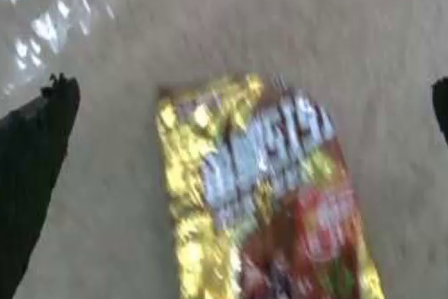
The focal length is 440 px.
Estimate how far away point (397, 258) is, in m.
0.159
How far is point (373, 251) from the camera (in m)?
0.160
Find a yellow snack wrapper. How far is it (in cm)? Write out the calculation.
Pixel: (275, 238)
Edge pixels: (176, 253), (359, 217)
Apparent span = √((359 - 176)² + (253 - 217)²) = 187 px
Physical span ≈ 6.6 cm
Distance from the camera = focal length × physical span / apparent span = 440 × 6.6 / 187 = 15.5 cm
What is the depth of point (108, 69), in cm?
18.8
